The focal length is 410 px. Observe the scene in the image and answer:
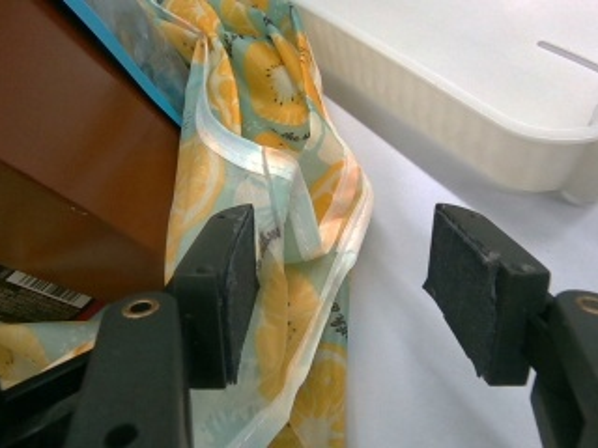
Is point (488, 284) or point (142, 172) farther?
point (142, 172)

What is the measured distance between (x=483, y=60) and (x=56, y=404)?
0.198 meters

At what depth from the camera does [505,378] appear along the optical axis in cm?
7.5

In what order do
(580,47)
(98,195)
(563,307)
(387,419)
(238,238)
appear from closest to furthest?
1. (563,307)
2. (238,238)
3. (98,195)
4. (387,419)
5. (580,47)

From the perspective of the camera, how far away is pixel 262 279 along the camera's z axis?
10.1 cm

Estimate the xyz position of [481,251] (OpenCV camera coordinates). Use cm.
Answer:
(3.5, 0.5, 7.6)

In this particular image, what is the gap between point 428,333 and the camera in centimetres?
13.6

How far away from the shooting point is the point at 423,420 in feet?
0.408

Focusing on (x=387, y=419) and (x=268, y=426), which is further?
(x=387, y=419)

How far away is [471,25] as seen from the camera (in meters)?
0.193

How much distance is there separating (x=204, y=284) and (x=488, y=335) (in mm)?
53

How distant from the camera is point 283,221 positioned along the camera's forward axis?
104 mm

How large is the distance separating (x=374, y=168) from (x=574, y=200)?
0.076 metres

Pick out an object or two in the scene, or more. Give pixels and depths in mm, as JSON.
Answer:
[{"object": "brown box", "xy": [38, 140], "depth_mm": 94}, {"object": "cloth", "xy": [281, 122], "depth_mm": 171}]

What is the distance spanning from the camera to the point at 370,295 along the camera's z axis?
0.488 ft

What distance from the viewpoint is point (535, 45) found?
17.6cm

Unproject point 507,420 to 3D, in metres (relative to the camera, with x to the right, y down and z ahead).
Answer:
(0.062, 0.059, 0.117)

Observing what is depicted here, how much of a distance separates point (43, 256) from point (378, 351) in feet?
0.359
